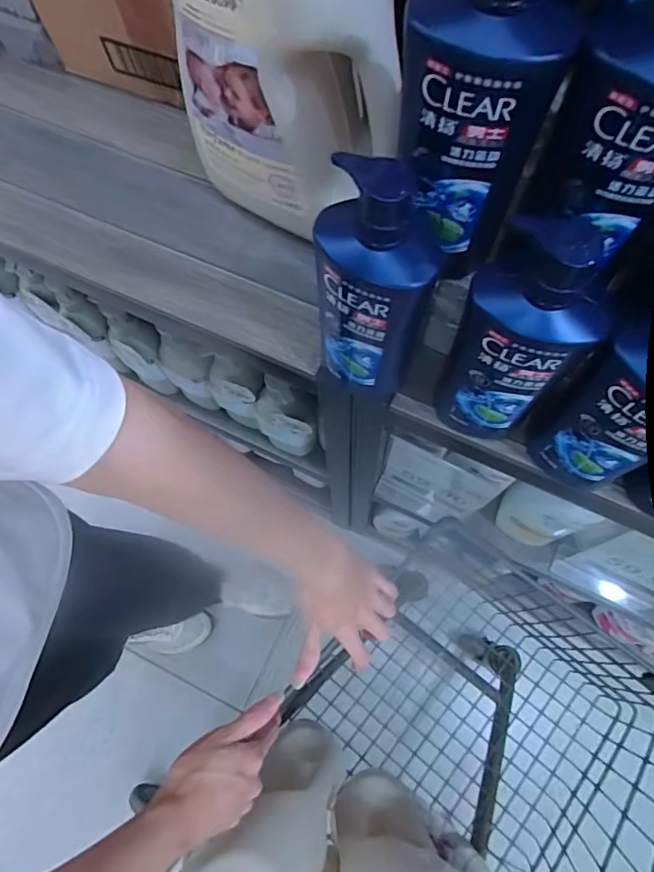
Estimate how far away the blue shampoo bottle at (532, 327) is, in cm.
38.1
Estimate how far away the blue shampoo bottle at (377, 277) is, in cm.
39.6
